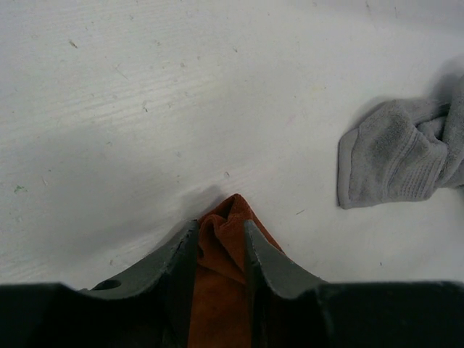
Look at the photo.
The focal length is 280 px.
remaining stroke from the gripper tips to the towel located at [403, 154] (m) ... 0.115
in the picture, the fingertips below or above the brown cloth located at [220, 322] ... above
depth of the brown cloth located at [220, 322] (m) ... 0.217
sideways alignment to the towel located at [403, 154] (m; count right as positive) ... 0.170
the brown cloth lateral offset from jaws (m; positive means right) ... -0.005
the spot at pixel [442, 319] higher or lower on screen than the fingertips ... lower
